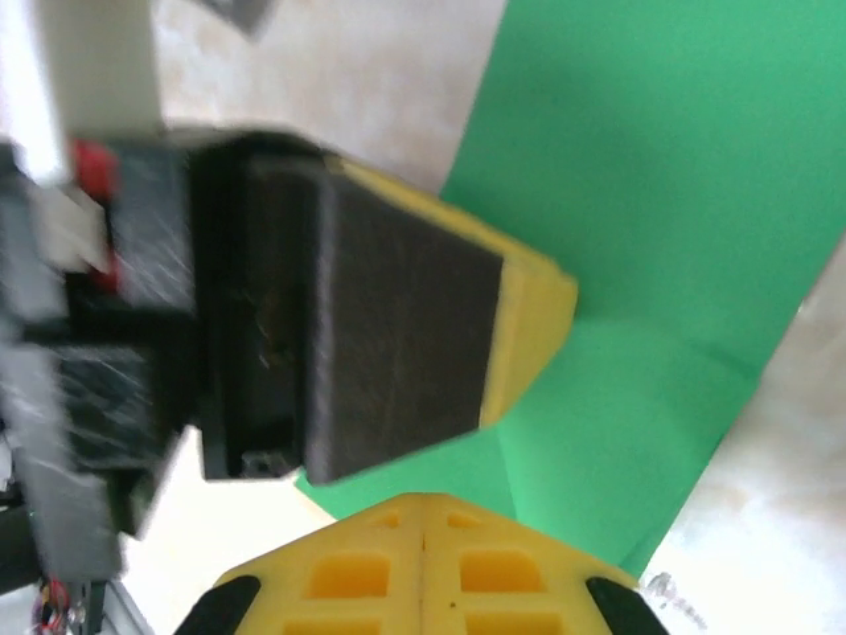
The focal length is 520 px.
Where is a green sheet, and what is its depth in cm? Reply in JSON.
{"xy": [656, 142], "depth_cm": 11.9}
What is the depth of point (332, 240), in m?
0.080
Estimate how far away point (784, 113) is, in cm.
10.3
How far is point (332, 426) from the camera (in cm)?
8.9
